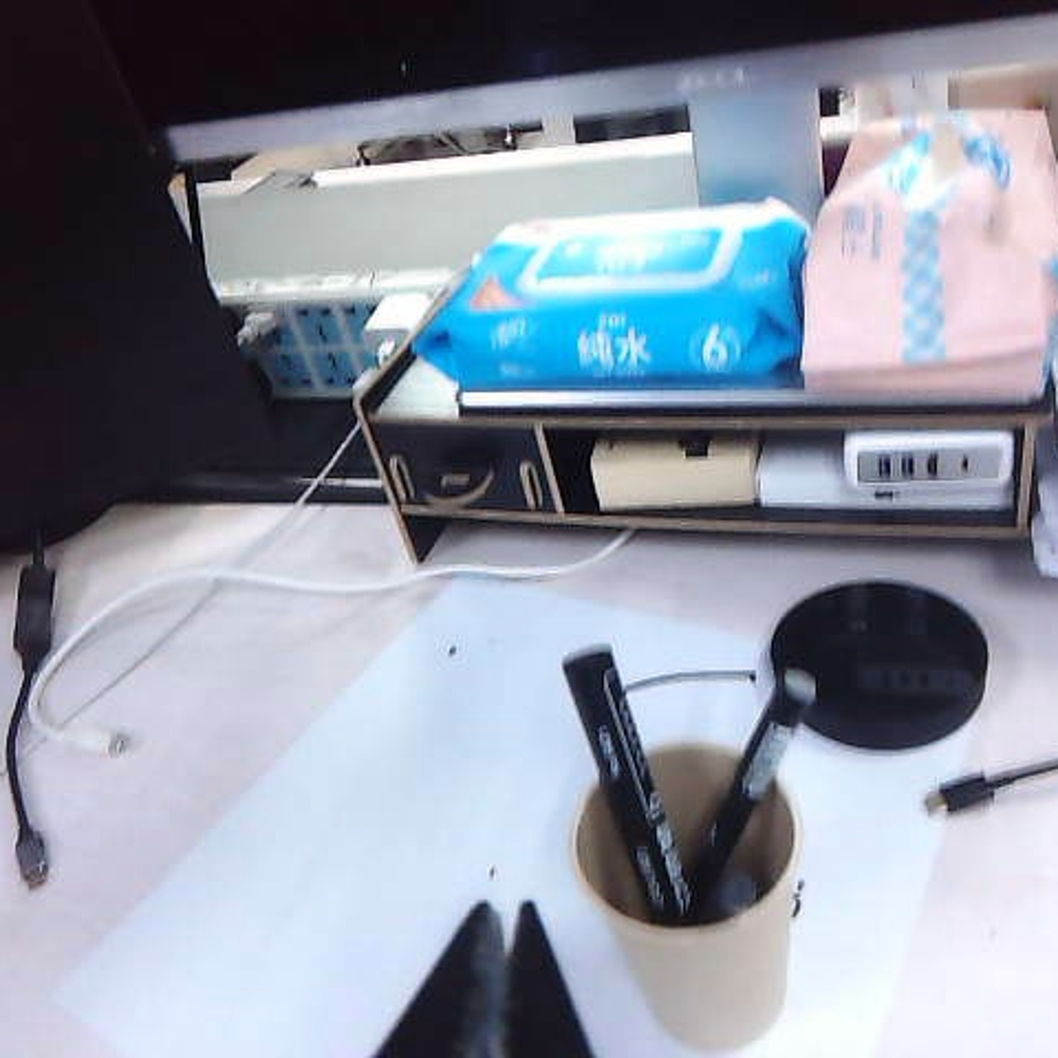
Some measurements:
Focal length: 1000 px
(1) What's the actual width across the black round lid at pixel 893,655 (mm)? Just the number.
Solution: 98
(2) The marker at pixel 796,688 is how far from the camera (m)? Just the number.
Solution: 0.316
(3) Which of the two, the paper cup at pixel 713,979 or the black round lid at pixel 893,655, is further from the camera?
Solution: black round lid
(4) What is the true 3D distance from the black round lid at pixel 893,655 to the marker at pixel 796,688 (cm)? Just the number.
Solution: 19.2
